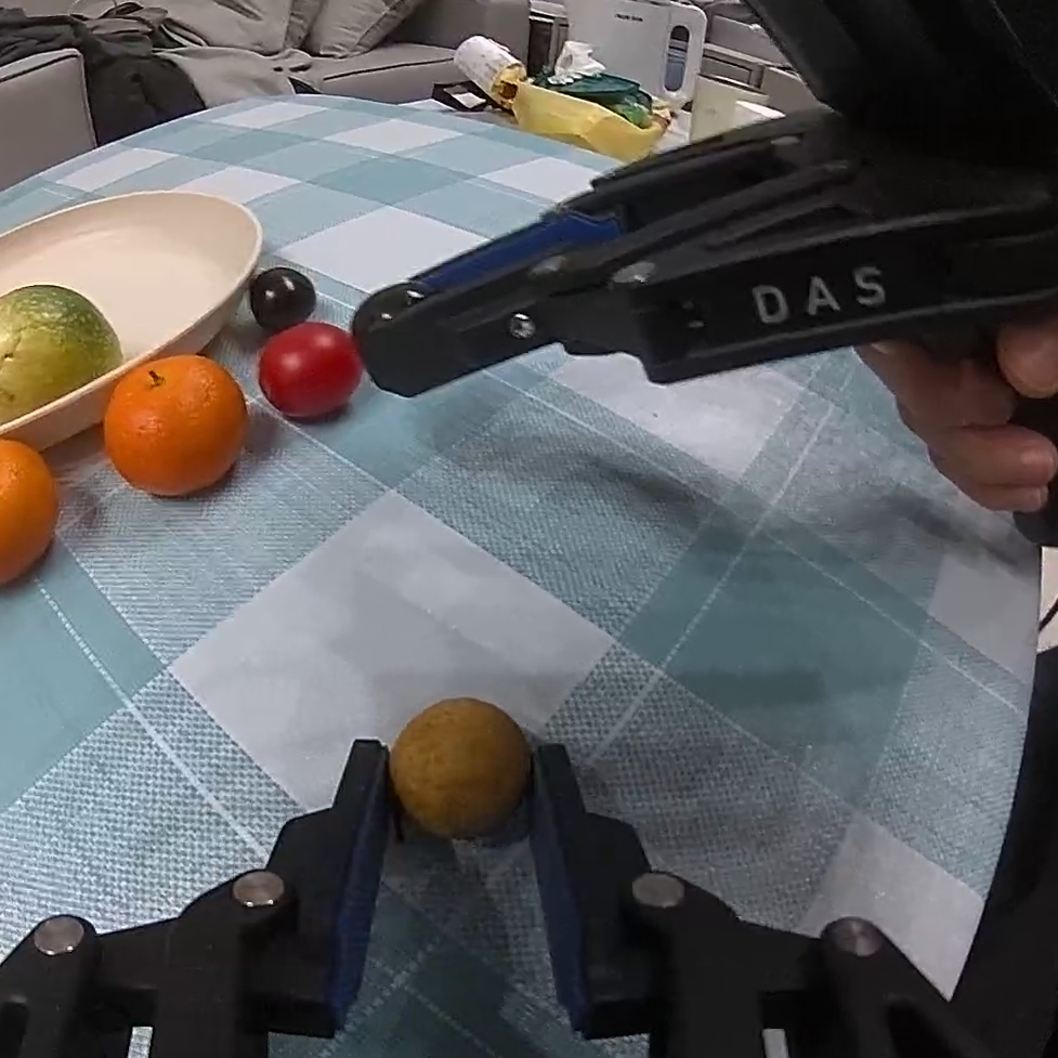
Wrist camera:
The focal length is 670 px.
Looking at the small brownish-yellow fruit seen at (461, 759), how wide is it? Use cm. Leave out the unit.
2.4
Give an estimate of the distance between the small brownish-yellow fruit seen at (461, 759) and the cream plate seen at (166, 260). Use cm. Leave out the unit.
27.1
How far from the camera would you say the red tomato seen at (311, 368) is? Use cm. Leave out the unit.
17.9
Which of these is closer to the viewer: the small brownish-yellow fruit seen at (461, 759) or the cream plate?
small brownish-yellow fruit
